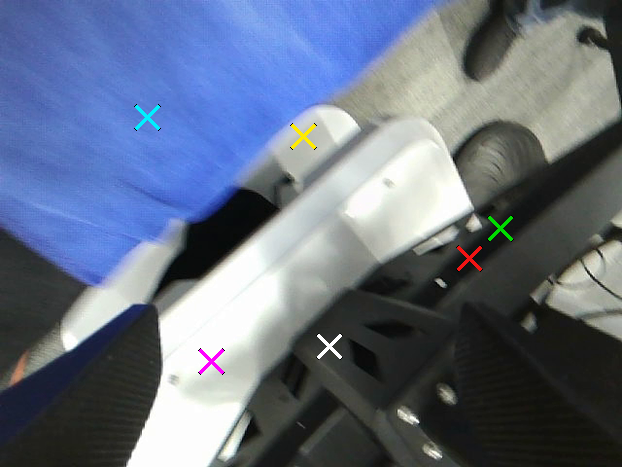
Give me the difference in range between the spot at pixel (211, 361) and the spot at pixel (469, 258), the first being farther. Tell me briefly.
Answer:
Roughly 8.5 cm.
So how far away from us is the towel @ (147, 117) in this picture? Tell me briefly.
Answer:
The camera is 20.5 cm from the towel @ (147, 117).
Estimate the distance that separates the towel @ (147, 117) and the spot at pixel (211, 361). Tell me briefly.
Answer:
My estimate is 33.3 cm.
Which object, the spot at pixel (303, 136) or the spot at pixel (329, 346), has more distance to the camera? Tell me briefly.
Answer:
I'd go with the spot at pixel (303, 136).
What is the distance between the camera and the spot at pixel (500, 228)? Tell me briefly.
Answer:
Depth: 39.0 cm.
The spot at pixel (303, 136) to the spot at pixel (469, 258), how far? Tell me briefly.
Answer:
They're about 28.0 cm apart.
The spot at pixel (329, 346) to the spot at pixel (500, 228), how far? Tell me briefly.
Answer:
approx 17.3 cm
